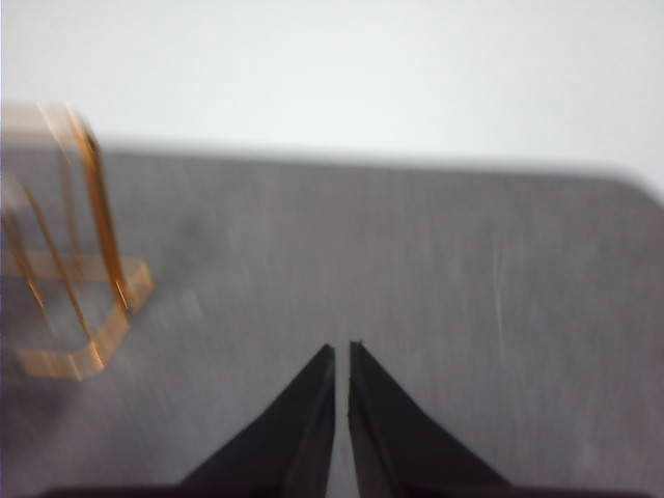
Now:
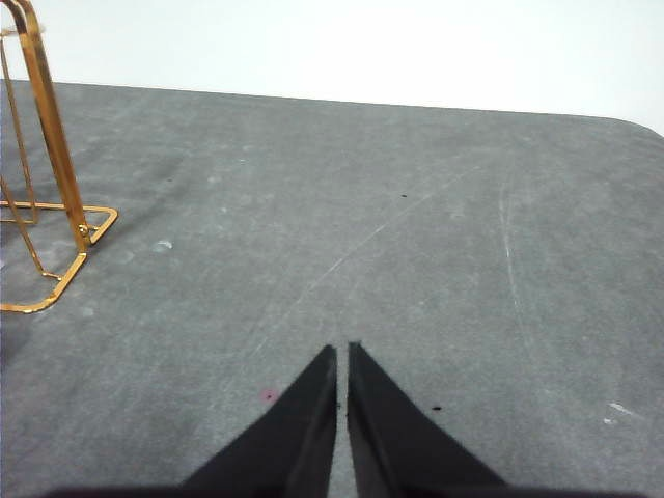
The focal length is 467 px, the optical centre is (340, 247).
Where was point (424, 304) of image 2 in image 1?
[425, 358]
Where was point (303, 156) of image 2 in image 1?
[315, 212]
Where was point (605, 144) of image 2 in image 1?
[596, 197]
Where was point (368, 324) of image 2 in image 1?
hidden
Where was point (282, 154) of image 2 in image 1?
[296, 210]
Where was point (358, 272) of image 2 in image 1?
[366, 327]
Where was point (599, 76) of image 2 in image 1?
[589, 132]
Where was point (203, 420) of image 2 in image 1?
hidden
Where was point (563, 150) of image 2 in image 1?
[557, 204]
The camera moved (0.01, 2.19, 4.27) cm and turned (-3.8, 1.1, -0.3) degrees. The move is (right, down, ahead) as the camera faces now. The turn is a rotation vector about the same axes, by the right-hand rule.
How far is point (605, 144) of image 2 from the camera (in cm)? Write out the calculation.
In image 1: (596, 197)
Lens distortion: small
With the camera's turn undone = (596, 197) rotated by (3.8, -1.1, 0.3) degrees = (587, 167)
Shift in y = 167 − 144 = 23 px
Pixels from centre = 167 − 247 = -80 px
Depth = (focal length × move down − pixels from centre × move ahead) / shift = (467 × 2.19 − (-80) × 4.27) / 23 = (1022.73 − (-341.6)) / 23 = 1364.33 / 23 = 59.3 cm
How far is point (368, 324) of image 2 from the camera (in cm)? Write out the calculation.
In image 1: hidden, so can't triangulate
Estimated depth ≈ 30.2 cm
